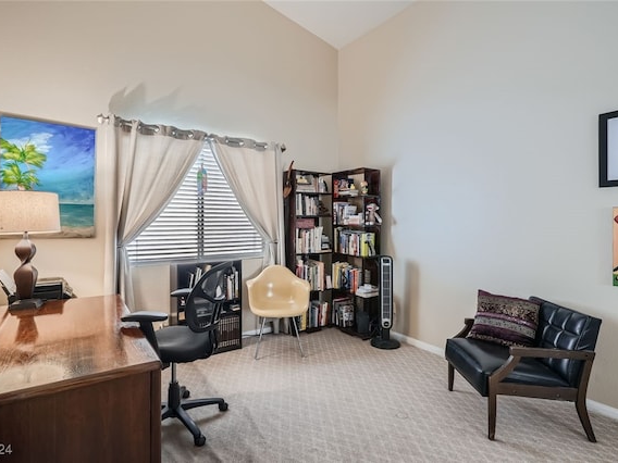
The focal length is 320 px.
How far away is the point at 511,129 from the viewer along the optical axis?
2768 millimetres

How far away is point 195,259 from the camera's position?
3.40 metres

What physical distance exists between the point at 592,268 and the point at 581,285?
0.45 feet

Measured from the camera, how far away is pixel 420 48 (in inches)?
137

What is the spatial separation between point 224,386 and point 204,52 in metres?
3.24

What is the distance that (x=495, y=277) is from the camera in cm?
289

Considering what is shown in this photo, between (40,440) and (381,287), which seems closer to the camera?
(40,440)

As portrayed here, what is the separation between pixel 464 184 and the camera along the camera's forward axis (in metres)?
3.11

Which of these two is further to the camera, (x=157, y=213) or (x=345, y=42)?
(x=345, y=42)

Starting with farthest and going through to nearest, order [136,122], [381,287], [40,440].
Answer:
[381,287] > [136,122] > [40,440]

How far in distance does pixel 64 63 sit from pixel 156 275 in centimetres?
196

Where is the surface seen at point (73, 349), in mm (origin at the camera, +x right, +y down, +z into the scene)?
(-993, 497, 1338)

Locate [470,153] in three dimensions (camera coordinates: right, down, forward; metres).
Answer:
(1.49, -0.72, 3.06)

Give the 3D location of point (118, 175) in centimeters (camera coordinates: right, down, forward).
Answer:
(-169, -50, 282)

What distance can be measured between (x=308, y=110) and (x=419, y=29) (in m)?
1.49

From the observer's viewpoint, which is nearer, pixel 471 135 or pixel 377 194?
pixel 471 135

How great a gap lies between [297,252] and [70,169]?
7.59 ft

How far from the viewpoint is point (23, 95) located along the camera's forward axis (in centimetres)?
247

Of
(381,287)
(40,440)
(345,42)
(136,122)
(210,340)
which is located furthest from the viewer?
(345,42)

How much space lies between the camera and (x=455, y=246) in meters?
3.19

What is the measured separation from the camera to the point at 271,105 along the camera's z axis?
12.7 ft

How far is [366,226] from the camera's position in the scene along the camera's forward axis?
12.3ft

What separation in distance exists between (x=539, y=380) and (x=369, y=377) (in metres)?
1.21
